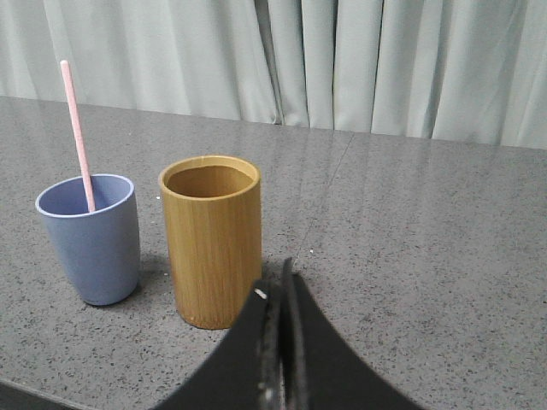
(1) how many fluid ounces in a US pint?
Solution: There are 16 US fluid ounces in a US pint.
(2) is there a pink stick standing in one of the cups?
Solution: Yes, a pale pink stick is leaning in the bluish cup.
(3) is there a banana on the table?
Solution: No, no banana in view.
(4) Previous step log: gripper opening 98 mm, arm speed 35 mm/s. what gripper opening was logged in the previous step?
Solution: The logged gripper opening was 98 mm.
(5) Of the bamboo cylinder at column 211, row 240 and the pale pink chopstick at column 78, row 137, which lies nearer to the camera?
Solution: the bamboo cylinder
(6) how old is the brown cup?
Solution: Can't tell from a photo.
